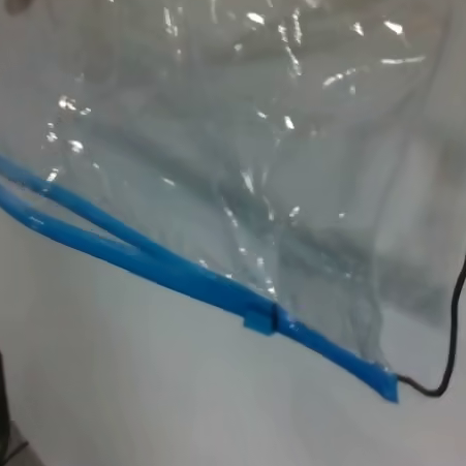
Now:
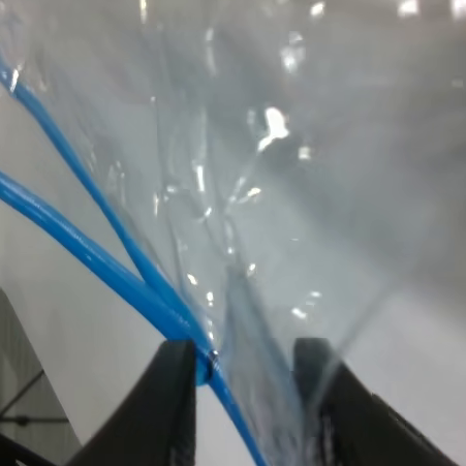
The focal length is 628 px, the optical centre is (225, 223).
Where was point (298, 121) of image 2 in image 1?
[255, 150]
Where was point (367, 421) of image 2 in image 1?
on the gripper
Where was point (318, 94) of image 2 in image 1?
[269, 127]
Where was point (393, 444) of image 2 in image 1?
on the gripper
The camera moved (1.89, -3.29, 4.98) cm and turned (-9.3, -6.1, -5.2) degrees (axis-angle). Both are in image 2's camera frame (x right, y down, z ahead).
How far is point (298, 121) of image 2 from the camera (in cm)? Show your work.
Same point in image 1: (255, 150)
Lens distortion: small
Without the rotation = (255, 150) rotated by (9.3, 6.1, 5.2) degrees = (336, 49)
Disparity in y = 49 - 121 = -72 px
Pixels from centre = 49 - 223 = -174 px
Depth = (focal length · move down - pixels from centre · move ahead) / disparity = (628 · (-3.29) - (-174) · 4.98) / (-72) = (-2066.12 - (-866.52)) / (-72) = -1199.6 / (-72) = 16.7 cm
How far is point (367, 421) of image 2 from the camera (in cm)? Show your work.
Same point in image 1: it moves with the camera, so can't triangulate
Estimated depth ≈ 9.4 cm
